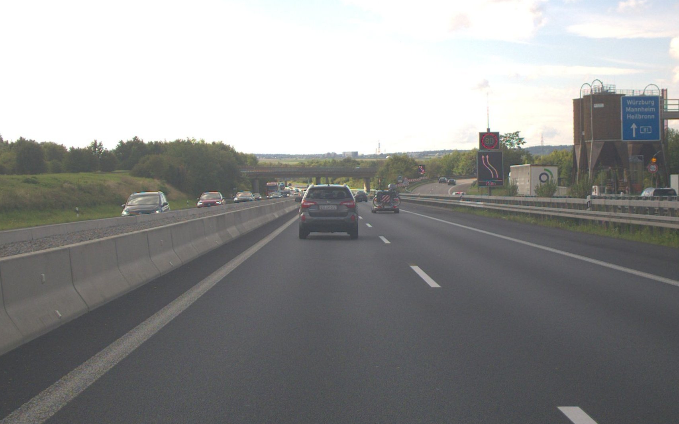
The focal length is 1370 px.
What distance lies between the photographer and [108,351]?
12.9 metres

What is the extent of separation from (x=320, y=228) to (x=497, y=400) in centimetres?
3152

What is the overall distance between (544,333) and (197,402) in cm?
574

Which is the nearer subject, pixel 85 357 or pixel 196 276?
pixel 85 357

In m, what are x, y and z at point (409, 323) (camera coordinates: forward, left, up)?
(15.64, -0.81, -1.27)

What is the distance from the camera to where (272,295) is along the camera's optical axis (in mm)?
19423

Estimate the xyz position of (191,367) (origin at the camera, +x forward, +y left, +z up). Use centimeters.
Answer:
(1174, 127, -133)

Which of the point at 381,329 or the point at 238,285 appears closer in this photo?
the point at 381,329

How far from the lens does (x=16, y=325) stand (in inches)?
507

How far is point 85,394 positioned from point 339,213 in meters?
30.5

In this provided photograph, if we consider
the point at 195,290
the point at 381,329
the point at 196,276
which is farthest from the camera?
the point at 196,276

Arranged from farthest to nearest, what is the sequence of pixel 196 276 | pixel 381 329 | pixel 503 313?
pixel 196 276 > pixel 503 313 > pixel 381 329

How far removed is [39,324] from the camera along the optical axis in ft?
44.7

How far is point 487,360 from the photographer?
40.1ft

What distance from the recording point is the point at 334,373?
37.6 ft

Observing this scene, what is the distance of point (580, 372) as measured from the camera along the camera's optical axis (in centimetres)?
1154

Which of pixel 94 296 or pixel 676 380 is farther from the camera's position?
pixel 94 296

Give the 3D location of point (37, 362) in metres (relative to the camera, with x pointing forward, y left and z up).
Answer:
(11.96, 2.64, -1.31)

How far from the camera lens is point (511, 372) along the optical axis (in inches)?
457

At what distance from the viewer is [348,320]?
15939 mm

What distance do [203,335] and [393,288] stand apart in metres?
7.02

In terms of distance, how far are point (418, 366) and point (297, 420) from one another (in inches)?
118

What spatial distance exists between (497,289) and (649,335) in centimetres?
664
